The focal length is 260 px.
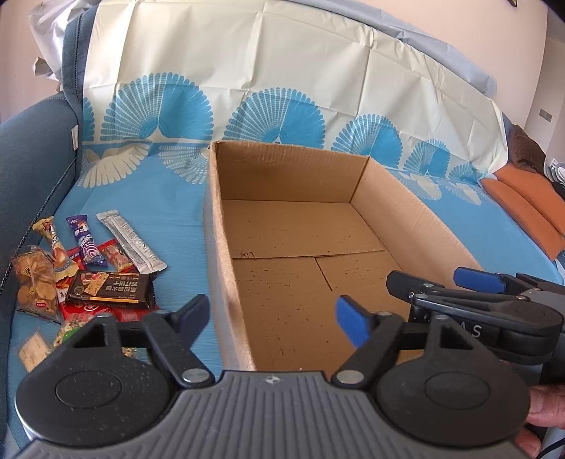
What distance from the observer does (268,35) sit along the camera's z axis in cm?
50.0

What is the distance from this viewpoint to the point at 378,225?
17.19 inches

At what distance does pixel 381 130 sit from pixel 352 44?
0.931 ft

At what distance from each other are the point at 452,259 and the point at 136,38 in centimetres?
73.5

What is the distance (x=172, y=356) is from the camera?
0.068m

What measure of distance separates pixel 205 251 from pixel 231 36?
50.3cm

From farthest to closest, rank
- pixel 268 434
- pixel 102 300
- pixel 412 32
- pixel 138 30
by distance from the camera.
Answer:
pixel 412 32
pixel 138 30
pixel 102 300
pixel 268 434

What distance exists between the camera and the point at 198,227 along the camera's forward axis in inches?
16.16

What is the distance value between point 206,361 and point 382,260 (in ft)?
0.970

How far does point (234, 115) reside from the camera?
57.3 centimetres

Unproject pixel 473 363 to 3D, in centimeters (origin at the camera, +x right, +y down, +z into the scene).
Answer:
(5.9, 3.8, 5.4)

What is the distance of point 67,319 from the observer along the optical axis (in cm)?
21.8

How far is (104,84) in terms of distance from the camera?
42.3cm

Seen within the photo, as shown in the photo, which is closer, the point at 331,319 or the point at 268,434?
the point at 268,434

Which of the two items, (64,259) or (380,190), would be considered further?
(380,190)

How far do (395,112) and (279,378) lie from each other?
86.6 centimetres

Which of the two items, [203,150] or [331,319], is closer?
[331,319]

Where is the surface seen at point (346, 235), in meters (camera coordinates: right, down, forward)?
(0.117, -0.001, 0.420)

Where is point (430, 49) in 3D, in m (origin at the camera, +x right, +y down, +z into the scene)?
(0.568, -0.678, 0.645)

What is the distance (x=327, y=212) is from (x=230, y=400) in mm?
431

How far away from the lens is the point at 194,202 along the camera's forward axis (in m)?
0.455

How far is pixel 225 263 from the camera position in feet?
0.610

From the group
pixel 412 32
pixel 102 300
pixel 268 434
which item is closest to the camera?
pixel 268 434
